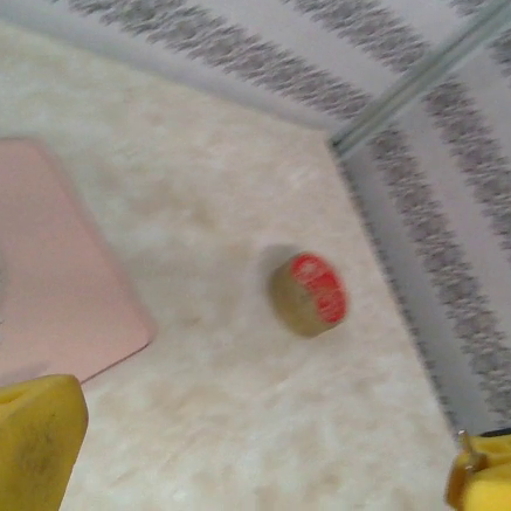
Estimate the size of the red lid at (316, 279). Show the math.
Actual span ≈ 9.2 cm
Edge pixels: (300, 255), (343, 317)
Apparent span = sqrt((343 - 300)^2 + (317 - 255)^2) = 75 px
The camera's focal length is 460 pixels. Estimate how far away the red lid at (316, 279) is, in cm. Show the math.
Distance = focal length * actual span / apparent span = 460 * 9.2 / 75 = 56.4 cm
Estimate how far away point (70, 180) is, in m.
0.439
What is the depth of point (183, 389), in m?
0.411
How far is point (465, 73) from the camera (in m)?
0.774
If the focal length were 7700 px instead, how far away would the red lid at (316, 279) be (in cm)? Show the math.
Distance = focal length * actual span / apparent span = 7700 * 9.2 / 75 = 944.5 cm
